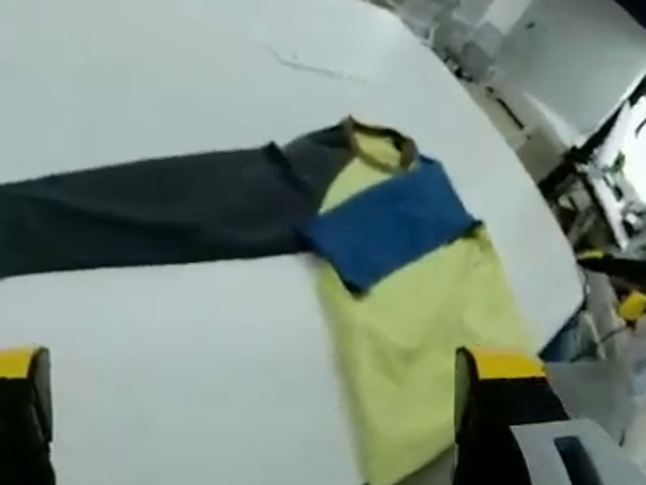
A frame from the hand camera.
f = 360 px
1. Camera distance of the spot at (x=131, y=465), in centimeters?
18.1
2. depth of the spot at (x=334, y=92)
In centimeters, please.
56.5
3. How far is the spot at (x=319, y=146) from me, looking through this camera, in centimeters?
43.5
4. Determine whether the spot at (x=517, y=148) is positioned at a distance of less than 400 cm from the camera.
Yes.
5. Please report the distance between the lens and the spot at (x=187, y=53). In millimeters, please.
432
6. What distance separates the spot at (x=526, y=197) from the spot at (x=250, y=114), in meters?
0.707
